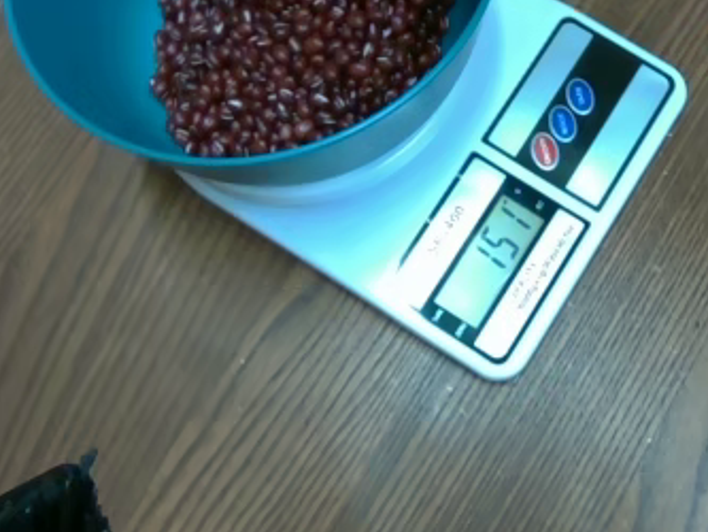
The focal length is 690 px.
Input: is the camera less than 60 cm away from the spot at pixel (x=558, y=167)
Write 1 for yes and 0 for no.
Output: 1
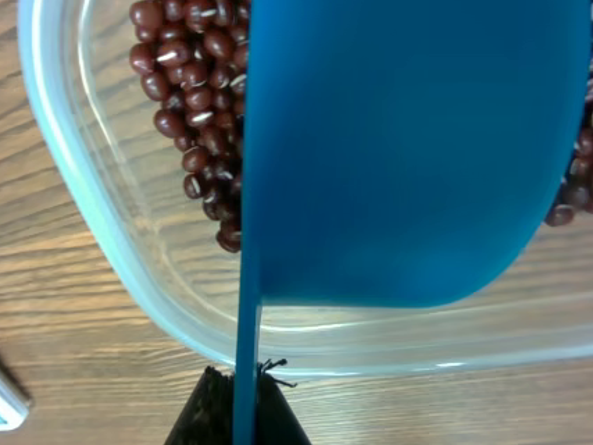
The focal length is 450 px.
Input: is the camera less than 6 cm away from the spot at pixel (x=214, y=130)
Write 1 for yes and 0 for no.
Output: 0
